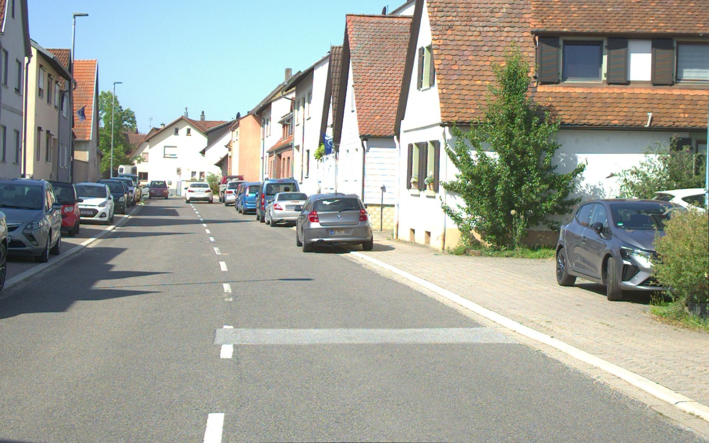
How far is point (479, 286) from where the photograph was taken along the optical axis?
20.4 metres

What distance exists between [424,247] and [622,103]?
20.0 ft

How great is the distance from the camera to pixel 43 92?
5656 centimetres

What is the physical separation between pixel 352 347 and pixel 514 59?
1993 cm

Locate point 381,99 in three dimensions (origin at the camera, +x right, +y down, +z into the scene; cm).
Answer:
(104, -416, 4504)

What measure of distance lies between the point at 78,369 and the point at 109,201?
35.7 m

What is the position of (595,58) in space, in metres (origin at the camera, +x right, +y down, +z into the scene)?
(6.04, -3.91, 31.37)

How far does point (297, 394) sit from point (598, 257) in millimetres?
10090

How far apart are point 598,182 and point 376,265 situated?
292 inches

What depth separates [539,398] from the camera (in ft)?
31.8

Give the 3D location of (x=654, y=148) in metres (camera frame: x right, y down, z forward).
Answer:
(7.22, -1.63, 30.20)

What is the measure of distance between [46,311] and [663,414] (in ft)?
30.7

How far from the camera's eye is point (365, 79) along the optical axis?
4566 centimetres

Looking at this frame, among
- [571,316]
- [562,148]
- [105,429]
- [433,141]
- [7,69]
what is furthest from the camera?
[7,69]

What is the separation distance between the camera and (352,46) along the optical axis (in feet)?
181

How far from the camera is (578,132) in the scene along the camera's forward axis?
3046 cm

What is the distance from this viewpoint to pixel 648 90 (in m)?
30.7

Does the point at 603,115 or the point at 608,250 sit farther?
the point at 603,115

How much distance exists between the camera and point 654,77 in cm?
3088

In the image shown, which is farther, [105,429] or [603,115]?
[603,115]

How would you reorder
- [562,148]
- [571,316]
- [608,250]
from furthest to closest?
[562,148], [608,250], [571,316]

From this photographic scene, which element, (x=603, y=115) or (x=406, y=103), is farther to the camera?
(x=406, y=103)

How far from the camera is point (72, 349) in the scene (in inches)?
487
